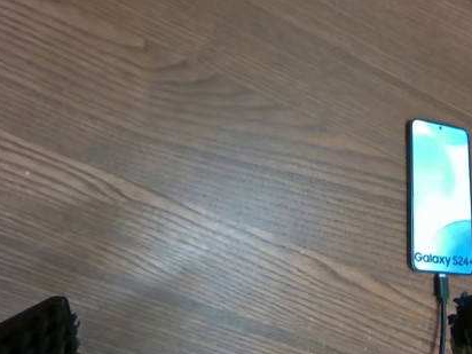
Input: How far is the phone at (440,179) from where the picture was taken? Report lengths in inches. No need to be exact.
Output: Estimated at 15 in.
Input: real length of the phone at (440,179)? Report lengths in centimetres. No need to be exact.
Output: It's about 16 cm long.
